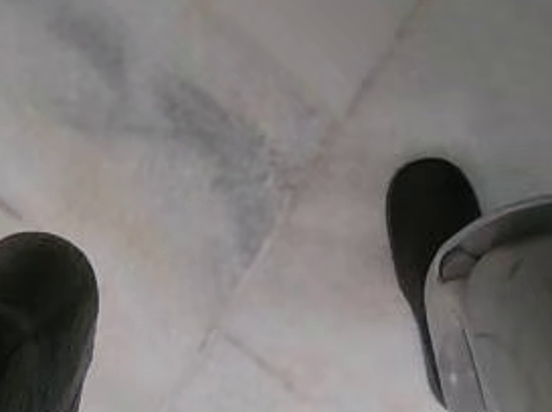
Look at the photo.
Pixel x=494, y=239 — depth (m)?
0.330 m, roughly.

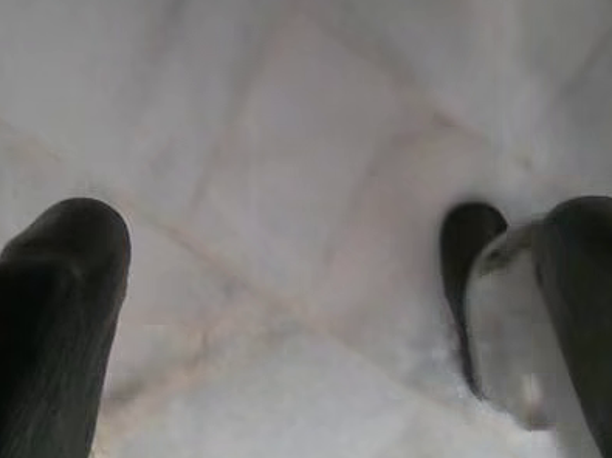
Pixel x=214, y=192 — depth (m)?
0.609 m, roughly.

